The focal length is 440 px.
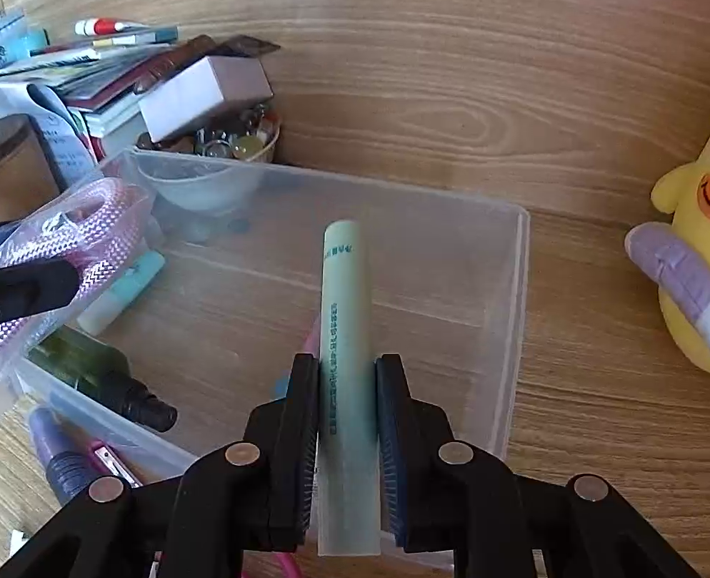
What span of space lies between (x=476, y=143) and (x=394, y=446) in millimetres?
268

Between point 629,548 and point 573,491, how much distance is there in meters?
0.016

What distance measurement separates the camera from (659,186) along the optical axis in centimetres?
25.5

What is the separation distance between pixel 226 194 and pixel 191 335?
0.290 ft

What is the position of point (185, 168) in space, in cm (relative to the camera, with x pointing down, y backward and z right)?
(-7.4, -25.4, -10.6)

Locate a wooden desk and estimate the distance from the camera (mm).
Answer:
(636,465), 177 mm

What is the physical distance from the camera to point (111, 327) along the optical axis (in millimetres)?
251

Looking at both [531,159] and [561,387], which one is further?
[531,159]

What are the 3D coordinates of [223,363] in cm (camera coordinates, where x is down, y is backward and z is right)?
(4.2, -23.3, -7.2)

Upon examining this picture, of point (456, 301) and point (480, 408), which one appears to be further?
point (456, 301)

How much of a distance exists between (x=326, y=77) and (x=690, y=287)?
27.4cm

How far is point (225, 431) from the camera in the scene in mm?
204

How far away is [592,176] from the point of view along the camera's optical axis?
28.5 centimetres

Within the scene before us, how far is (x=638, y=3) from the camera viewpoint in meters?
0.188

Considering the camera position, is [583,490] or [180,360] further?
[180,360]

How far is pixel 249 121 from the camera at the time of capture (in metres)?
0.302

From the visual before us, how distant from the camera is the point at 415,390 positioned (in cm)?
21.9

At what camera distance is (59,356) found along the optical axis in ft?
0.604
